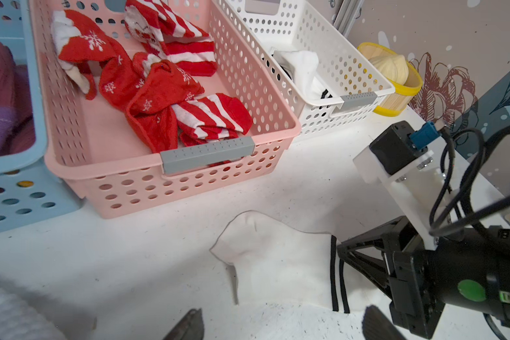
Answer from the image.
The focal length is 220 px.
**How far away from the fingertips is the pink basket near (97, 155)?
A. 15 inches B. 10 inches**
B.

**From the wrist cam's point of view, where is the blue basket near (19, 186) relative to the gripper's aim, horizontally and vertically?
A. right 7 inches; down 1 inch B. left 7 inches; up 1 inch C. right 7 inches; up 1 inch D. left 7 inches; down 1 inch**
B.

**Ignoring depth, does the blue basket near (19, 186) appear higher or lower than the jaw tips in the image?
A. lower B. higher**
B.

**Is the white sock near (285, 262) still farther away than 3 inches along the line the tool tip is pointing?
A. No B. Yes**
B.

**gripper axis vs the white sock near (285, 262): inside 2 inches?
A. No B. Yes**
A.

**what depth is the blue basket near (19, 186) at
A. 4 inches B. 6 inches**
B.

